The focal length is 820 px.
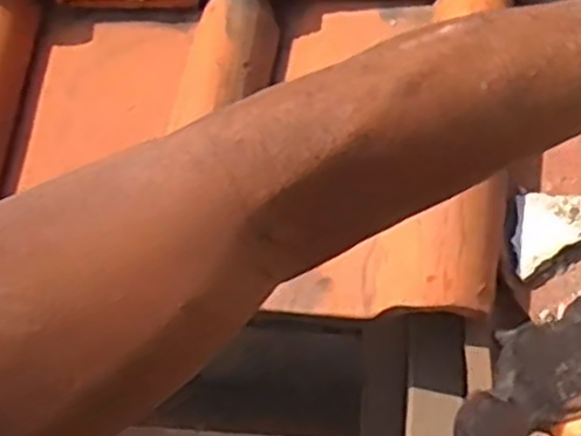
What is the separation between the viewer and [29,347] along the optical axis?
9.08 inches

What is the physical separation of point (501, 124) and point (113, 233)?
142mm

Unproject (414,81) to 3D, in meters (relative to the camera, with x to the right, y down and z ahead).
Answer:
(0.043, -0.047, 0.279)

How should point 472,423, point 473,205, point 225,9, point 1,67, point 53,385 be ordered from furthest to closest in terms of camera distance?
1. point 1,67
2. point 225,9
3. point 473,205
4. point 472,423
5. point 53,385

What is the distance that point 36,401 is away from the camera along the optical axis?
229mm

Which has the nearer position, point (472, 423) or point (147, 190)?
point (147, 190)

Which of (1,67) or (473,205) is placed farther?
(1,67)

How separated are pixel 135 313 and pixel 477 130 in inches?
5.28

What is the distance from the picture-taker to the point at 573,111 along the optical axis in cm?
31.0

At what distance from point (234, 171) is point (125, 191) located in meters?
0.034

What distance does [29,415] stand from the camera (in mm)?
228

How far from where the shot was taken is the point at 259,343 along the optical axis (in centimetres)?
116.8

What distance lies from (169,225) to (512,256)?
0.319 meters

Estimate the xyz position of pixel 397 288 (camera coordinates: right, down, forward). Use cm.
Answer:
(6.6, 4.3, 49.7)

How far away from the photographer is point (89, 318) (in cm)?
24.2

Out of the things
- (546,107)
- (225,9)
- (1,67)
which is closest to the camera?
(546,107)

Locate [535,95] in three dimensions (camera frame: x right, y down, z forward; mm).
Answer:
(92, -46, 296)

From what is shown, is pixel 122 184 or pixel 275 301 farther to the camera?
pixel 275 301

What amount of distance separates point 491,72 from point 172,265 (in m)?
0.132

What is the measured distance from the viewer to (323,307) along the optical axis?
53.6 cm

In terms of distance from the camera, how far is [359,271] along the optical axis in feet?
1.738

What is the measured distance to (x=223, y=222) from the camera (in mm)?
264

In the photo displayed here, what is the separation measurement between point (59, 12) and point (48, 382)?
47.4cm
